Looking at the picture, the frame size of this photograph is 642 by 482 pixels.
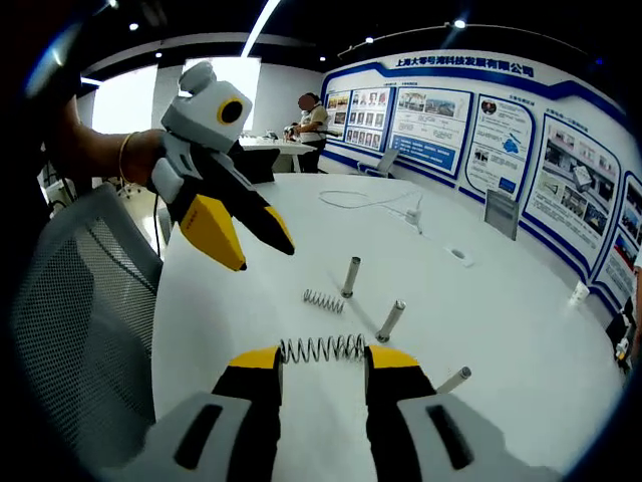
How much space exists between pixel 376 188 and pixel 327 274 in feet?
2.137

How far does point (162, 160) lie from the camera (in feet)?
0.314

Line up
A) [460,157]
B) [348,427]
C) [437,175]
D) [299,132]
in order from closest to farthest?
[348,427], [460,157], [437,175], [299,132]

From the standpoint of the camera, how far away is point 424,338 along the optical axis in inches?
8.95

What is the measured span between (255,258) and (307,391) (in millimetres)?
217

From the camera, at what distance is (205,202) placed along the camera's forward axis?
0.099 meters

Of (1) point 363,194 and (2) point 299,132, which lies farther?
(2) point 299,132

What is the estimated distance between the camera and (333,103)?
361.5 centimetres

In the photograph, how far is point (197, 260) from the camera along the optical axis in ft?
0.944

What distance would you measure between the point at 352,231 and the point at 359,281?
170 mm

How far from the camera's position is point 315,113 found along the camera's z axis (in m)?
2.301

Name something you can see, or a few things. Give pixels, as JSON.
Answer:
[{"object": "spring", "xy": [321, 347]}]

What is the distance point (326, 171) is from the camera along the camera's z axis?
170.63 inches

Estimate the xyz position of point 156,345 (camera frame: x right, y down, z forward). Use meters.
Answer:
(-0.180, 0.104, 0.154)

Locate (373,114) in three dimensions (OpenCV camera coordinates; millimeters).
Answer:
(765, -2098, 2777)

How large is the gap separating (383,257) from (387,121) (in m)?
2.988

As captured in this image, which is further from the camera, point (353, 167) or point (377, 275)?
point (353, 167)

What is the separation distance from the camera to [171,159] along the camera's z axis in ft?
0.330
